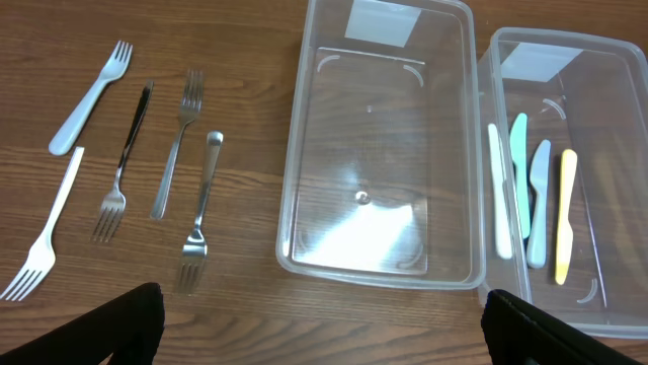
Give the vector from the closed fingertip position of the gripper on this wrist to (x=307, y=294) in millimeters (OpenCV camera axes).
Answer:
(-19, 86, 262)

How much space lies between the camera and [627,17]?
531 mm

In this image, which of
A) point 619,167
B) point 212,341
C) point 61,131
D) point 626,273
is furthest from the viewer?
point 619,167

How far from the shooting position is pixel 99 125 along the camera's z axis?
0.386 meters

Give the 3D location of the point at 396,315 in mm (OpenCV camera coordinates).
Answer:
(78, 145, 360)

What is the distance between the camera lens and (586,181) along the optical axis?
0.433 m

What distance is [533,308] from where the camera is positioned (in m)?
0.078

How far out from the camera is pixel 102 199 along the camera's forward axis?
1.186 ft

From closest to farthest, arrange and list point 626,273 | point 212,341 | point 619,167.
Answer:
point 212,341, point 626,273, point 619,167

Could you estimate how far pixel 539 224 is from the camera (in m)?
0.397

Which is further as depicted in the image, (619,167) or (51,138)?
(619,167)

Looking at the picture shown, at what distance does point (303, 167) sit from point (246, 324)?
18.4 cm

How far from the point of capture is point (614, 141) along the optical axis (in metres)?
0.427

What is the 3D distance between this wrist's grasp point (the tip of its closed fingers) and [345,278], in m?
0.180

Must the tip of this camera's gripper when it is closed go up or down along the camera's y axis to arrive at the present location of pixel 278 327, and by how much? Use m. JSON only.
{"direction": "down", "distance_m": 0.117}

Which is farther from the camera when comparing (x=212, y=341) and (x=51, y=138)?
(x=51, y=138)

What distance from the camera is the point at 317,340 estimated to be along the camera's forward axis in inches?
13.57

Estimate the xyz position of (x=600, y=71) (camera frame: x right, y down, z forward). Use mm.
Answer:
(348, -142, 411)

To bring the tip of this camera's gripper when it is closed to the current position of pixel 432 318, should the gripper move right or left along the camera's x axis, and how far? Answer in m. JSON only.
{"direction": "right", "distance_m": 0.120}

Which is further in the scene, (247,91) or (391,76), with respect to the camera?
(391,76)

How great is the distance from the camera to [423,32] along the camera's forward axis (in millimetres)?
410

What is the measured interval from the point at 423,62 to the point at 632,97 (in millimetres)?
247

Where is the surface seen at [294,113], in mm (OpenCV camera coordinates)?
(-29, -66, 308)

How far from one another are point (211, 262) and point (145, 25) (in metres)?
0.325

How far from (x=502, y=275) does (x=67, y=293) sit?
18.62 inches

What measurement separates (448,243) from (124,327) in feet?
1.215

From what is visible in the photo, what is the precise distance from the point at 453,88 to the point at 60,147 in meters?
0.492
